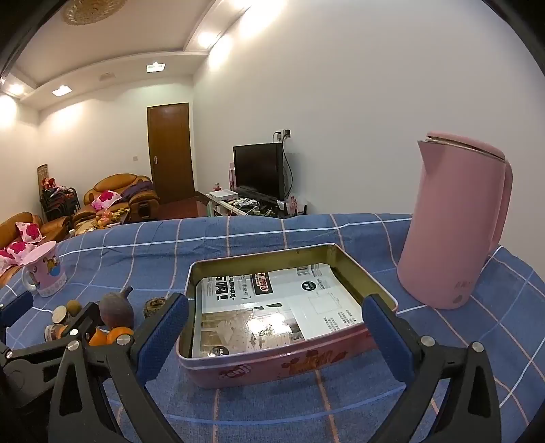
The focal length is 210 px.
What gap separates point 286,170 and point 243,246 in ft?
4.725

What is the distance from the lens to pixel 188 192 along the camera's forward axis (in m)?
4.195

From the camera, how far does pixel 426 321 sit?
190mm

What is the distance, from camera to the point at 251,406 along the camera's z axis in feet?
0.417

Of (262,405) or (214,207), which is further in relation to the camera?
(214,207)

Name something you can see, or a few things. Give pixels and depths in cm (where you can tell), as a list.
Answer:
- open pink tin [273,365]: 14.2 cm
- tall pink kettle [456,225]

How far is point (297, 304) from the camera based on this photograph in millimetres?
246

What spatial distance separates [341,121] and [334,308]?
4.049ft

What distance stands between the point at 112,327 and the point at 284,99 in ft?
5.884

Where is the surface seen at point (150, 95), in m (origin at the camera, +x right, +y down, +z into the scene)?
(-2.508, -2.802, 2.982)

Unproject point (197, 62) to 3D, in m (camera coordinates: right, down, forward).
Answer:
(-1.458, -3.240, 2.742)

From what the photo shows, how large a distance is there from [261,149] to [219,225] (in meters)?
1.472

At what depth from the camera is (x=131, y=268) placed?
0.299 m

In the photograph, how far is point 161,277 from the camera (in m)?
0.290

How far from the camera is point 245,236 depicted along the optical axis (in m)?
0.329

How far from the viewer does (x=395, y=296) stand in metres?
0.242

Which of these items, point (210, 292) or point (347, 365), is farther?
point (210, 292)

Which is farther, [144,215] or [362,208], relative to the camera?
[144,215]
